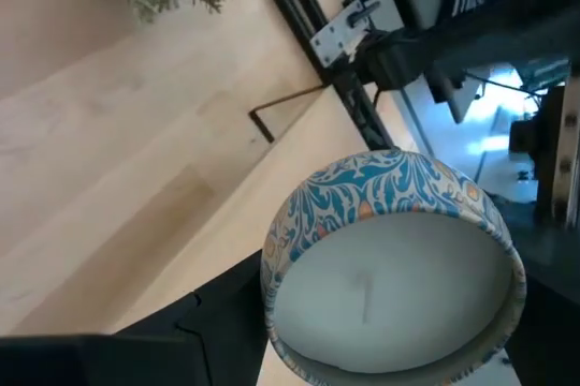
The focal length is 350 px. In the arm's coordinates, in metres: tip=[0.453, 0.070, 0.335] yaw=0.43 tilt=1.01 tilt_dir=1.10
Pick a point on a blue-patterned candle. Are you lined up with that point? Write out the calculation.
Blue-patterned candle: at (392, 278)
Going straight down, the gripper lands at: (68, 265)
Offset right in the picture ~ -0.018 m (measured parallel to the ground, though from here the point appears right of the landing spot)
Offset up in the picture ~ -0.006 m
Picture right, in the arm's axes = (cos(yaw), sin(yaw)) = (cos(0.43), sin(0.43)) = (0.909, 0.417)
Picture up, in the arm's axes = (-sin(yaw), cos(yaw)) = (-0.417, 0.909)
Move = offset right * picture right + offset up * picture up = -0.018 * (0.909, 0.417) + (-0.006) * (-0.417, 0.909) = (-0.014, -0.013) m
New position = tip + move = (0.453, 0.070) + (-0.014, -0.013) = (0.439, 0.057) m
Distance to move = sqrt((-0.014)**2 + (-0.013)**2) = 0.019 m
Lined up (within 0.02 m)? 0.019 < 0.02, so yes
